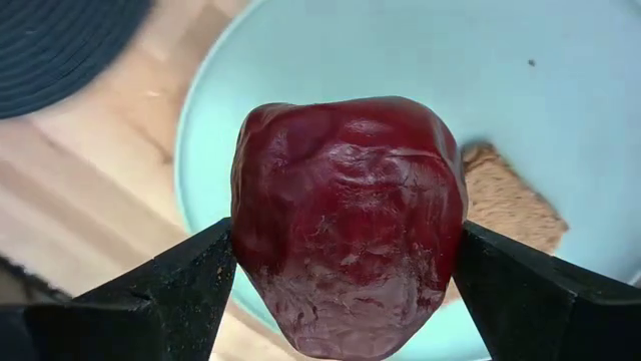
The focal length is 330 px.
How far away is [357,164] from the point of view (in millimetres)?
78

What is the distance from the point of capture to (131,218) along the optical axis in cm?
24.1

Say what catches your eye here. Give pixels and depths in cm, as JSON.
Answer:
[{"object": "dark red fruit", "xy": [350, 226], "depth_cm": 8.0}]

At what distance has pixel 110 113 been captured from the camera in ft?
0.662

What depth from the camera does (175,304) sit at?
67 mm

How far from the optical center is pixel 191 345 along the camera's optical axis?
0.241 feet

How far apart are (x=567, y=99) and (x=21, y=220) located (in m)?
0.373

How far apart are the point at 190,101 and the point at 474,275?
15.5 cm

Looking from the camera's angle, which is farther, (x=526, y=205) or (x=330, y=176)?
(x=526, y=205)

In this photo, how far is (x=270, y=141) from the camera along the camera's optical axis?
0.277ft

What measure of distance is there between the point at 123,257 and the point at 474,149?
268 mm

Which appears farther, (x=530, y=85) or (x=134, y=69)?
(x=134, y=69)

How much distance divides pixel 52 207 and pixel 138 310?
0.255 metres

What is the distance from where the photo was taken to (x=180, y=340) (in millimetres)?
69

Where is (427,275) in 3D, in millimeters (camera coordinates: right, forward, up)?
(30, 88, -26)

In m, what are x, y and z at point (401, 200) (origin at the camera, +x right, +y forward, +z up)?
(0.020, 0.080, -0.005)

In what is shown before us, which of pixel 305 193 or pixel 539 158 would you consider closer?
pixel 305 193

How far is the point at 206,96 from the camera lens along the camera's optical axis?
175 millimetres
